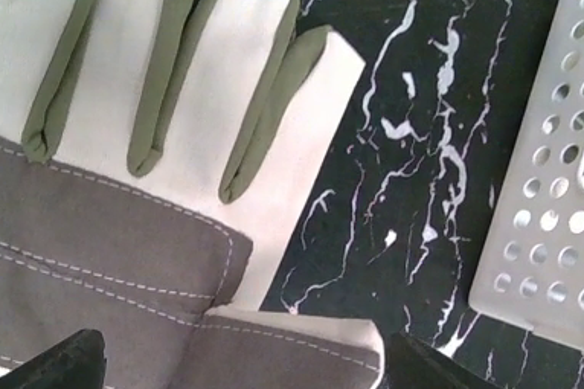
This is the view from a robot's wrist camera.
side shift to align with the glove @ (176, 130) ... Left by 1.0 inches.
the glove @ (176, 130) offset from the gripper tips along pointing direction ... 3.9 inches.
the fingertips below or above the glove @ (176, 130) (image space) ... Below.
